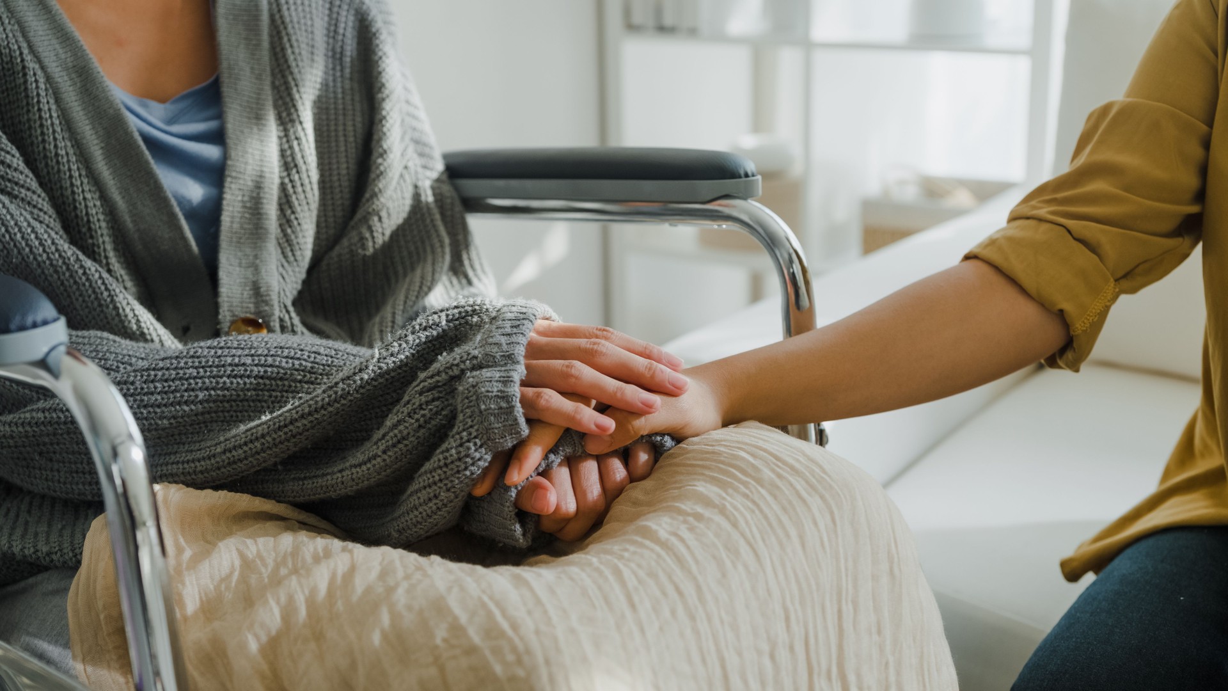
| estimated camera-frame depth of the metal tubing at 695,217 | 126.0cm |
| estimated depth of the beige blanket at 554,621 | 90.1cm |
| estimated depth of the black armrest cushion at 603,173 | 128.7cm |
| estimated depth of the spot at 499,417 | 101.3cm |
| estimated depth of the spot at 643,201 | 127.6cm |
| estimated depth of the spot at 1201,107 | 121.1cm |
